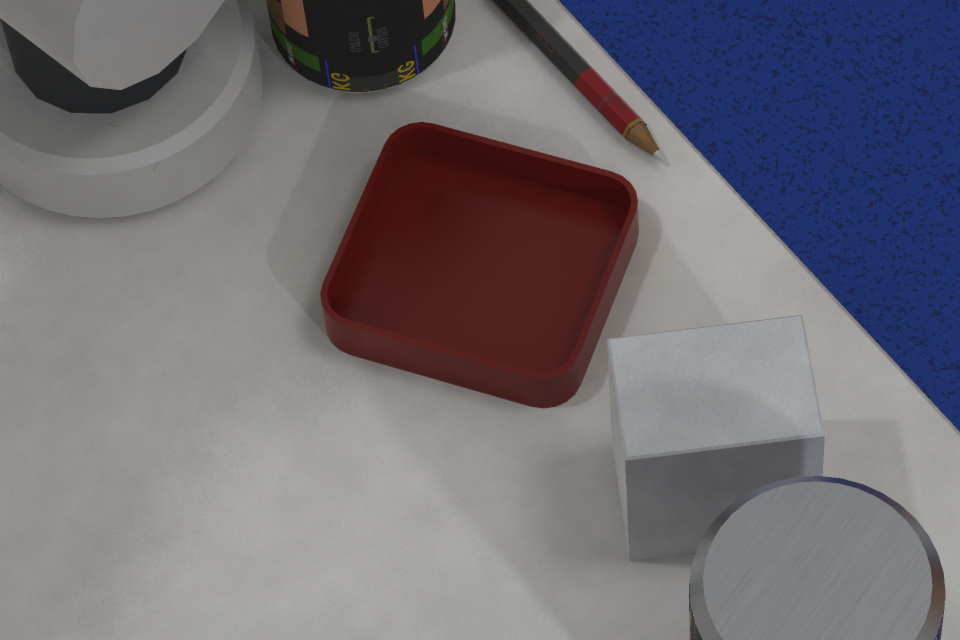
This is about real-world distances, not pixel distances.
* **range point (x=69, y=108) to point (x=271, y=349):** 0.1 m
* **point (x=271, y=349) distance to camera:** 1.2 m
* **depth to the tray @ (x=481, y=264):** 1.2 m
